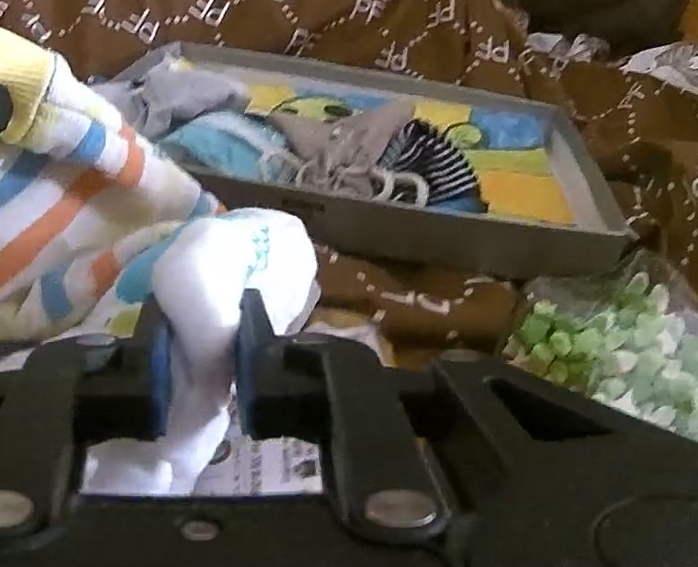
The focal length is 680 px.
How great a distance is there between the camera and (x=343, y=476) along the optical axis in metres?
0.069

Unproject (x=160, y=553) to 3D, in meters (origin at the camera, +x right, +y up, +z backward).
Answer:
(-0.016, -0.025, -0.058)

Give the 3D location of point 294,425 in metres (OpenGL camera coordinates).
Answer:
(-0.007, -0.020, -0.097)

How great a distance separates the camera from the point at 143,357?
98 millimetres

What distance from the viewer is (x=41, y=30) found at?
52.8 centimetres

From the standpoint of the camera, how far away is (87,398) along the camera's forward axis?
8.8 cm

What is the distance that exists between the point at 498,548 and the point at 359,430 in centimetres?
2.3

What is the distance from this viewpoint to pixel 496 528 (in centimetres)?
6.2

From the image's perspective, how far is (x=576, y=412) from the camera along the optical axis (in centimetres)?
8.3

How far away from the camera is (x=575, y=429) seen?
82mm

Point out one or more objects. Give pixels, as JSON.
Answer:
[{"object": "white towel", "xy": [246, 264]}, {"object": "grey tray", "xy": [476, 236]}, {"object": "striped sock", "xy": [35, 218]}]

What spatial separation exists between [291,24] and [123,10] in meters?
0.160

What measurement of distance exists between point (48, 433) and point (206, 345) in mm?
52

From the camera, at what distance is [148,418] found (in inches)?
3.62

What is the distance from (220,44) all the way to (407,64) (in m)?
0.181
